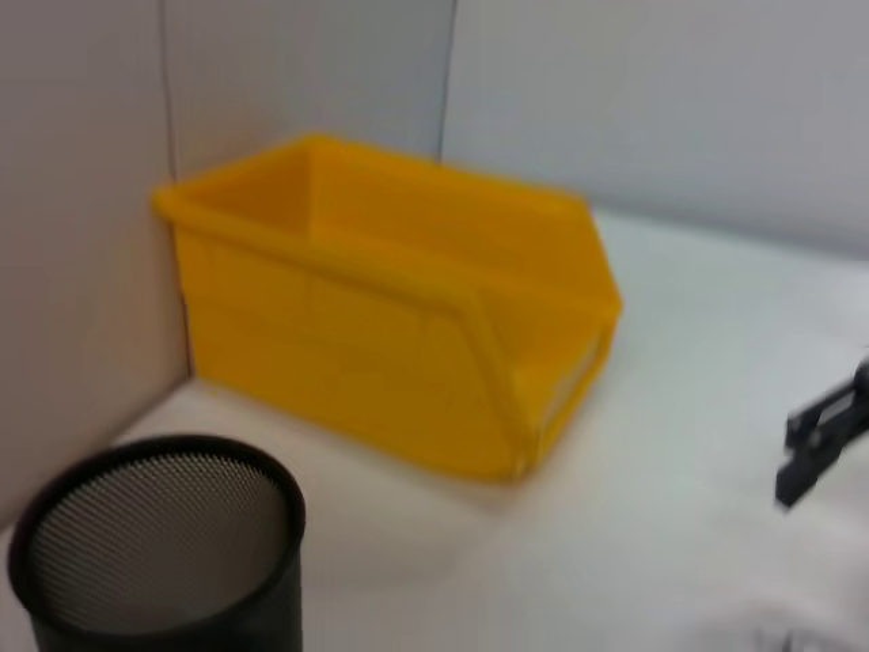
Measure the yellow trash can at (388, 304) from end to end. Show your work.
Actual size: about 23.8 cm
Endpoints: (177, 254), (604, 357)
Size in pixels = sqrt((604 - 177)^2 + (357 - 254)^2) = 439 px
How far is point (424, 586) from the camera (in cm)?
36.3
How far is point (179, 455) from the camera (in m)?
0.28
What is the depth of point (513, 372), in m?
0.50
